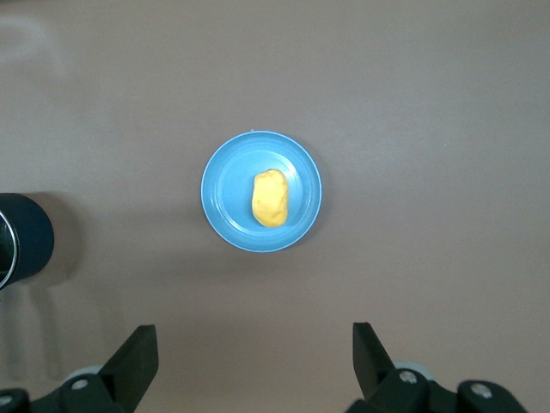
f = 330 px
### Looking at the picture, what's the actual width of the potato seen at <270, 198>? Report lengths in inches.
2.2 in

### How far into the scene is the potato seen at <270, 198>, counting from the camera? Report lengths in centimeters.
50.7 cm

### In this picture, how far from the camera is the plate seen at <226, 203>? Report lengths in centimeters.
56.3 cm

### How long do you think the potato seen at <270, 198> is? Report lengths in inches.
3.5 in

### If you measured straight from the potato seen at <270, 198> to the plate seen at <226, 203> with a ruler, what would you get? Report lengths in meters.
0.094 m

